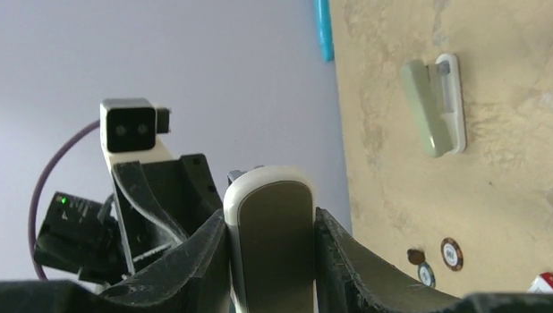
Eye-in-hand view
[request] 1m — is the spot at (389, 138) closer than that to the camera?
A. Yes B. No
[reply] A
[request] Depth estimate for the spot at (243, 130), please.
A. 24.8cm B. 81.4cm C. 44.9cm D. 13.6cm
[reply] B
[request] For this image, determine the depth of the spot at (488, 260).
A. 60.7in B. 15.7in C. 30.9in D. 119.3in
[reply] B
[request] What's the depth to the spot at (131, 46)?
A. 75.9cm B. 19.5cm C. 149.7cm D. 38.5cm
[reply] A
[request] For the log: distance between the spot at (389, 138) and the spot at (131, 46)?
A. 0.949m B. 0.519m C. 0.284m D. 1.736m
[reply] B
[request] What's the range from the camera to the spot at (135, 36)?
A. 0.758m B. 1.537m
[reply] A
